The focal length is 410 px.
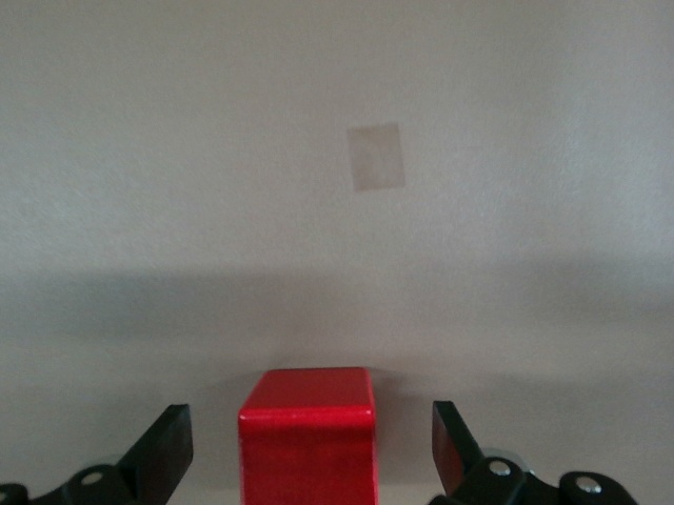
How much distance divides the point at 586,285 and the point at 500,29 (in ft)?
0.410

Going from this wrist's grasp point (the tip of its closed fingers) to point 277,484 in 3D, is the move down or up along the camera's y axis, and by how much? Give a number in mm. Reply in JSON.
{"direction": "down", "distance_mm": 18}

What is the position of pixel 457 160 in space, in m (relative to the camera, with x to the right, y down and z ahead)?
(0.054, -0.045, 0.188)

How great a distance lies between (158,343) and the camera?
190 mm

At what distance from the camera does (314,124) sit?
0.616ft

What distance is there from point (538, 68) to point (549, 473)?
0.622ft

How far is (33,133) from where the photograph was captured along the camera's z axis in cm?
18.8

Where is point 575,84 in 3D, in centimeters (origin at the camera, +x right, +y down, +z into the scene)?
(10.9, -8.0, 18.7)

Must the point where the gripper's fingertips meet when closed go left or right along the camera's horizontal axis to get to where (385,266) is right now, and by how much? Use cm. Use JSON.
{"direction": "right", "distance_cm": 3.1}

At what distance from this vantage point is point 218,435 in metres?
0.191

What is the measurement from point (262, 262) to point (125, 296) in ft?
0.218

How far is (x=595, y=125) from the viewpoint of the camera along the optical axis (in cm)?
18.7

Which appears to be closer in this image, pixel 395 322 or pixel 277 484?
pixel 277 484

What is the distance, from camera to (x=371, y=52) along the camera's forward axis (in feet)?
0.613

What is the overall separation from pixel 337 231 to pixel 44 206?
0.137 meters

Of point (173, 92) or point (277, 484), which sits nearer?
point (277, 484)

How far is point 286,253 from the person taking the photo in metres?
0.189

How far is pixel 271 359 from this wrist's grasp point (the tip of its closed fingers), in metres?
0.037

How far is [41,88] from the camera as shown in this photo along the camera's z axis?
0.616ft

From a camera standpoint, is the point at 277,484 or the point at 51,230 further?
the point at 51,230

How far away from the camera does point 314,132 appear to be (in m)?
0.188

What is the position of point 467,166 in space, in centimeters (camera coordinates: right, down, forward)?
(5.8, -4.2, 18.8)

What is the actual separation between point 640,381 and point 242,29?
24.7 centimetres

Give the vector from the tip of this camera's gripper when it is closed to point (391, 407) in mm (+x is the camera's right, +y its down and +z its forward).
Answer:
(34, 8, 27)
